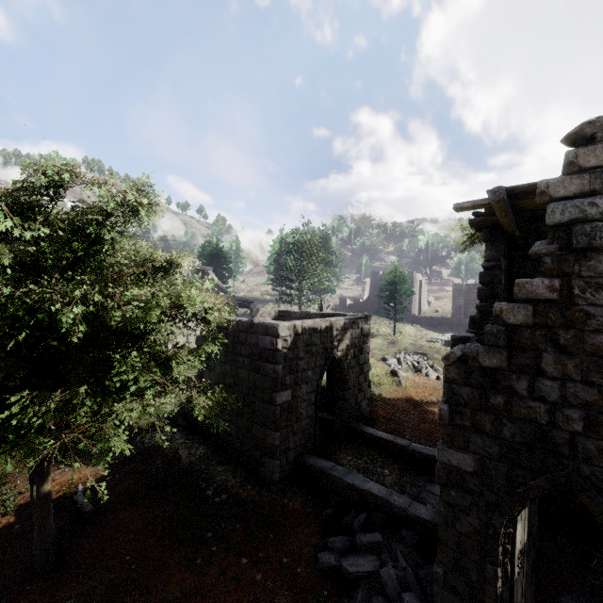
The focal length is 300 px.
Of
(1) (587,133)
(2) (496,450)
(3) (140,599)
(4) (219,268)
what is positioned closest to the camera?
(1) (587,133)

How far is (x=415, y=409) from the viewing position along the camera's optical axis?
613 inches

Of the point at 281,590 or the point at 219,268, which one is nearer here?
the point at 281,590

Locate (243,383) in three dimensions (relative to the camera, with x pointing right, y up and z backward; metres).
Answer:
(-1.97, -2.80, -10.26)

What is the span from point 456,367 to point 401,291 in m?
24.4

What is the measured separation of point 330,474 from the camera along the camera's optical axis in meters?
9.27

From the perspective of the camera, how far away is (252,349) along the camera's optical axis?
9953mm

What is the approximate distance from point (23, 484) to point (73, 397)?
8.04 m

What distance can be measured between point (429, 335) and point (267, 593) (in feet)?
98.6

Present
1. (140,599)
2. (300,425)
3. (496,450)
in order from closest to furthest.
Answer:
1. (496,450)
2. (140,599)
3. (300,425)

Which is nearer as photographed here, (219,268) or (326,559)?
(326,559)

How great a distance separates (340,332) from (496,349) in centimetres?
669

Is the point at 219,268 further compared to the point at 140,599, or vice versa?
the point at 219,268

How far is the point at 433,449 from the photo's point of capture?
1066cm

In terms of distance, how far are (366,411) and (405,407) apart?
334cm

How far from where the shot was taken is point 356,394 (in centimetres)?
1295

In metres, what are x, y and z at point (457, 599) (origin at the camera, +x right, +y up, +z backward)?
(3.08, -5.90, -5.96)

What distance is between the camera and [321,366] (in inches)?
432

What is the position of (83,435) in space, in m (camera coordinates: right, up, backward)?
(-3.24, -2.00, -4.48)

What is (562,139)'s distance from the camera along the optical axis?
16.1 feet

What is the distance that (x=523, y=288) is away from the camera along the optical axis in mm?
5195

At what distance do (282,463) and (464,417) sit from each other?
235 inches

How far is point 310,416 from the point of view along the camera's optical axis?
1056 centimetres
